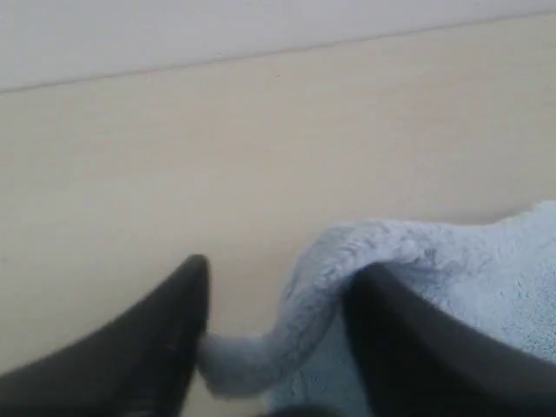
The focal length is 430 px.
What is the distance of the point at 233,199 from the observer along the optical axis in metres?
0.289

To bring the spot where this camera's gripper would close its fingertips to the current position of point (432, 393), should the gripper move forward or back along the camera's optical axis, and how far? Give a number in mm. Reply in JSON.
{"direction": "back", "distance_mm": 44}

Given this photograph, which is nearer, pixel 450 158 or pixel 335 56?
pixel 450 158

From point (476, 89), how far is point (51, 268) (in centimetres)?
31.6

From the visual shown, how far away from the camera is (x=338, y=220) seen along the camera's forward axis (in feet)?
0.892

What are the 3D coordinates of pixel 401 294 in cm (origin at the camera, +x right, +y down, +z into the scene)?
(2.7, 2.3, 9.4)

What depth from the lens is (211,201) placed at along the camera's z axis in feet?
0.951

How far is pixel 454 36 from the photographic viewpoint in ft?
1.117

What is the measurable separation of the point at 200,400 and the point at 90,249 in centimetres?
12.0

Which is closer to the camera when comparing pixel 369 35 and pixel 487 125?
pixel 487 125

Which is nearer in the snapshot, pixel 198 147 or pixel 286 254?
pixel 286 254

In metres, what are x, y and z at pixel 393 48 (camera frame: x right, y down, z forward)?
(0.094, -0.112, 0.342)

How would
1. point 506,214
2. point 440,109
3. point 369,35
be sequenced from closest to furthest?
point 506,214, point 440,109, point 369,35

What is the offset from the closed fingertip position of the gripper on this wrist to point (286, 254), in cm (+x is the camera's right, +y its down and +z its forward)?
(0.5, 0.9, 14.5)

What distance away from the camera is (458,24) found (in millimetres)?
346

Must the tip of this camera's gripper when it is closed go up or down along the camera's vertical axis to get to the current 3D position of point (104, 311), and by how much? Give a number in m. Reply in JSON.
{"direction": "down", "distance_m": 0.042}

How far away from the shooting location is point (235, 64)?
35.3cm

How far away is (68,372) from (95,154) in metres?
0.287

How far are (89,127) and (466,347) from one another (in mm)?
327

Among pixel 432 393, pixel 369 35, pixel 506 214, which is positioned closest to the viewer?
pixel 432 393

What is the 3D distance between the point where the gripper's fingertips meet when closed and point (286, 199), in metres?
0.166

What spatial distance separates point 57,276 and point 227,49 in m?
0.208

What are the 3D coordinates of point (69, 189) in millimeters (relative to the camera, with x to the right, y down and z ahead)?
(-147, 1, 308)

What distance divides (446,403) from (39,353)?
6.5 cm

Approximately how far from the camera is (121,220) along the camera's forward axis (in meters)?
0.291

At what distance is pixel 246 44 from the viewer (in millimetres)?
344

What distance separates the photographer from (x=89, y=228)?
11.44 inches
